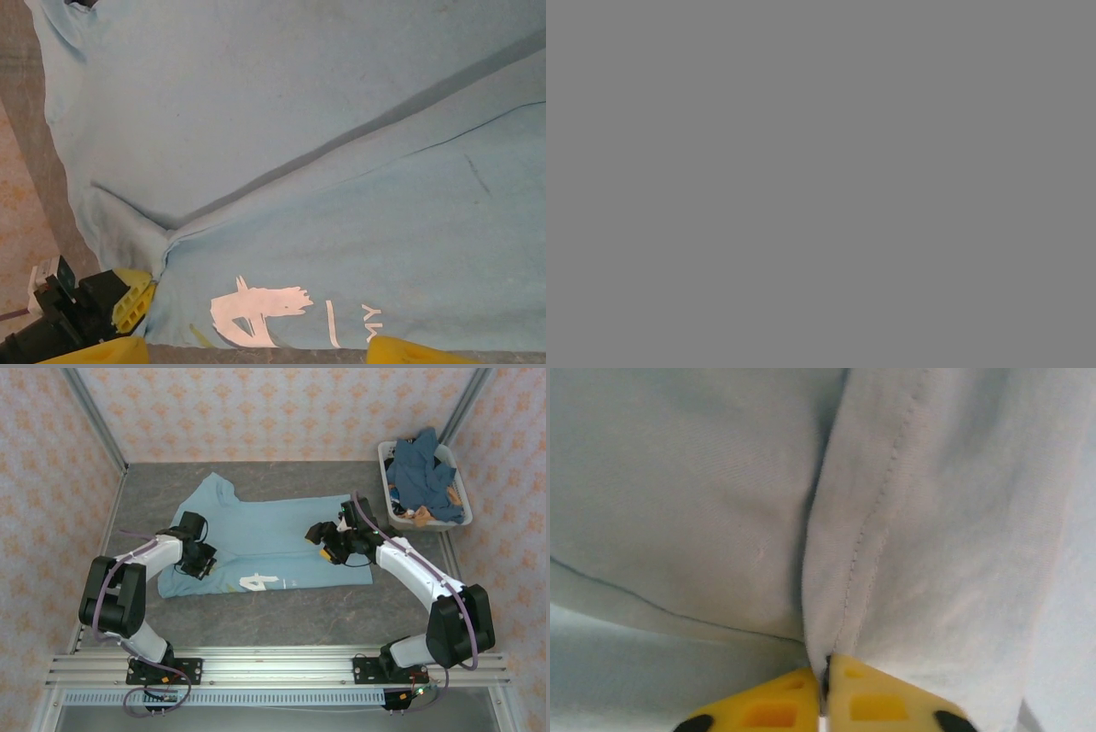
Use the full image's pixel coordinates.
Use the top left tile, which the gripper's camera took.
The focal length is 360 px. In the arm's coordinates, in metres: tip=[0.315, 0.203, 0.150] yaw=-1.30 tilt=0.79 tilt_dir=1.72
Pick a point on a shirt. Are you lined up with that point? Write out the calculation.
Shirt: at (325, 138)
Going straight down, the gripper lands at: (443, 218)
Offset right in the image ≈ -0.071 m
Offset up in the image ≈ 0.033 m
Image right, in the arm's axes = (cos(yaw), sin(yaw)) = (cos(-1.30), sin(-1.30)) = (0.267, -0.964)
Image up, in the arm's axes = (-sin(yaw), cos(yaw)) = (0.964, 0.267)
Move = offset right * image right + offset up * image up = -0.071 * (0.267, -0.964) + 0.033 * (0.964, 0.267) = (0.013, 0.077) m
New position = tip + move = (0.315, 0.203) + (0.013, 0.077) = (0.328, 0.280) m
Length of the move = sqrt(0.013^2 + 0.077^2) = 0.078 m
Lined up (within 0.02 m)? 0.078 >= 0.02, so no
